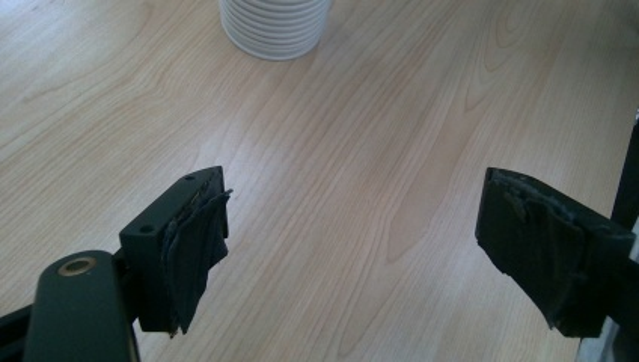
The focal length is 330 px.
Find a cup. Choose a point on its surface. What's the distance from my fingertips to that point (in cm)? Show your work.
Where the fingertips would meet: pixel (347, 202), depth ≈ 11.4 cm
Cup: pixel (273, 27), depth ≈ 19.6 cm
Forward = object depth − fingertip depth = 19.6 − 11.4 = 8.2 cm
Right of the fingertips ≈ -3.7 cm
Down from the fingertips ≈ -10.0 cm
Straight-line distance = √(forward² + right² + down²) = √(8.2² + (-3.7)² + (-10.0)²) = 13.5 cm
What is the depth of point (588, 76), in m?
0.28
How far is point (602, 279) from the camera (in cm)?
6.6
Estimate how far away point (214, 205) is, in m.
0.08
